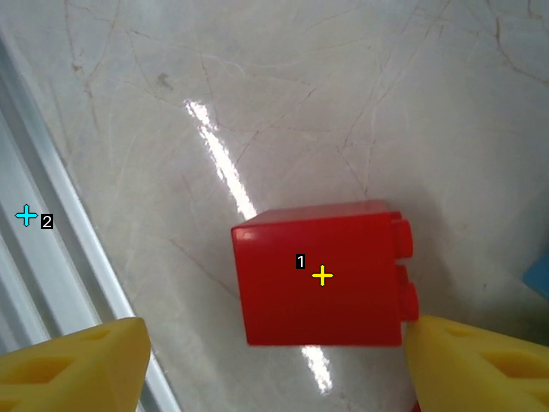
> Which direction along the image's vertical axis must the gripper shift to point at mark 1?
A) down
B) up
B
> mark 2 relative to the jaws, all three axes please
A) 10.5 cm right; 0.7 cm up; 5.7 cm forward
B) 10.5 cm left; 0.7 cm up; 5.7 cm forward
B
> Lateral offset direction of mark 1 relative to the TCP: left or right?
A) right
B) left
A
